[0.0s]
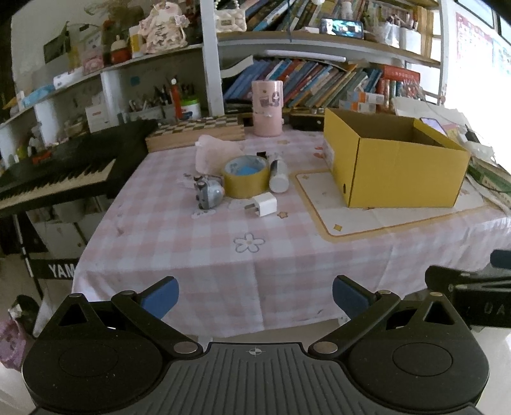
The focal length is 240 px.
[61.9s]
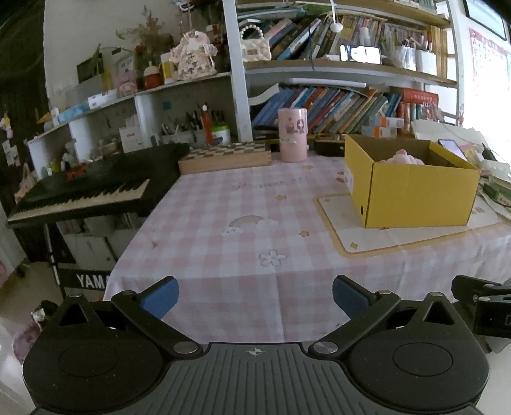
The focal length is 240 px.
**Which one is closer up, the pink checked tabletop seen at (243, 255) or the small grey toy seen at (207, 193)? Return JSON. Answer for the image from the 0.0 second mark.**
{"answer": "pink checked tabletop"}

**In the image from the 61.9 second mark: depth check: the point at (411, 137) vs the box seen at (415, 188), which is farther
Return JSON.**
{"answer": "point at (411, 137)"}

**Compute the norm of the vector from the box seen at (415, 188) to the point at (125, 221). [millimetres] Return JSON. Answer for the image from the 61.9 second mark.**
{"answer_mm": 1164}

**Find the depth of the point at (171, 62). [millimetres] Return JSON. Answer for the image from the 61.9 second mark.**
{"answer_mm": 688}

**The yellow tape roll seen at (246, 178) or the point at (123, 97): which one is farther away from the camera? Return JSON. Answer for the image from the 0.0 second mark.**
{"answer": "point at (123, 97)"}

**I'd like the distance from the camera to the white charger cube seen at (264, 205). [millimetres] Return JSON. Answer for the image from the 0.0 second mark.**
{"answer_mm": 344}

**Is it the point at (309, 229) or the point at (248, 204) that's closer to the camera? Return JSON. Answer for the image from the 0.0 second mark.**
{"answer": "point at (309, 229)"}

